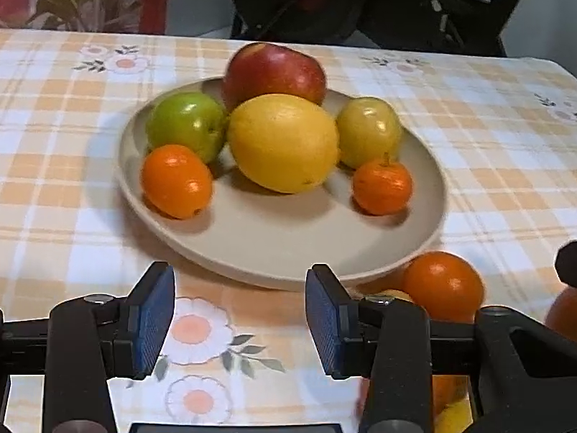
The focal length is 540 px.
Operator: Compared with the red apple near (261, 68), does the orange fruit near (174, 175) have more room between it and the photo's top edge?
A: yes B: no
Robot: A: yes
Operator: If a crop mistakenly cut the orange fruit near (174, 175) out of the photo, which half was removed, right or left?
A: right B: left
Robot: B: left
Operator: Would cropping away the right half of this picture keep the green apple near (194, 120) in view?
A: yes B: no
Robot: A: yes
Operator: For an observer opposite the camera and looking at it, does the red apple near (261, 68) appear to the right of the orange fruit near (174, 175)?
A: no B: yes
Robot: A: no
